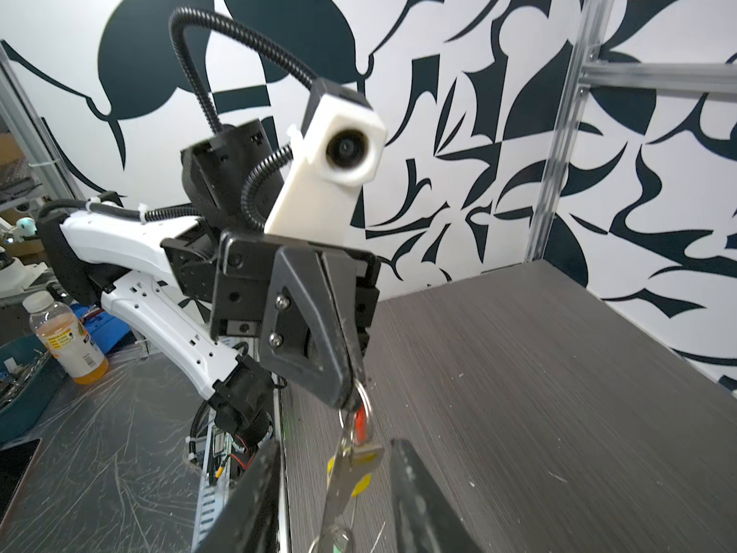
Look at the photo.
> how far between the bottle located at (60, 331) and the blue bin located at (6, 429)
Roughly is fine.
roughly 7 inches
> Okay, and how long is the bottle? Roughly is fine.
roughly 8 inches
